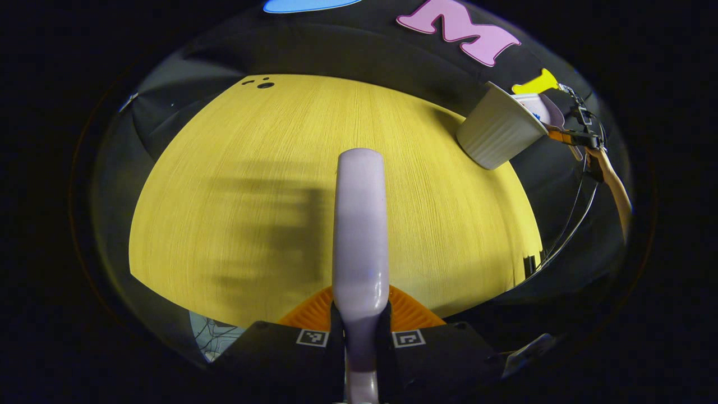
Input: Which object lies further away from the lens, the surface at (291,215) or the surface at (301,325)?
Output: The surface at (291,215)
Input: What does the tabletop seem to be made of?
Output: Wood or wood laminate
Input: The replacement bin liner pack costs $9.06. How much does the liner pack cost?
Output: The liner pack costs $9.06.
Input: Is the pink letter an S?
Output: No, it's an M
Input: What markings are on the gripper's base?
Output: Black-and-white square tags
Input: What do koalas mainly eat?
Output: Eucalyptus leaves
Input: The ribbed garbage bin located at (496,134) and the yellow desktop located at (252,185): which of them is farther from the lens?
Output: The ribbed garbage bin
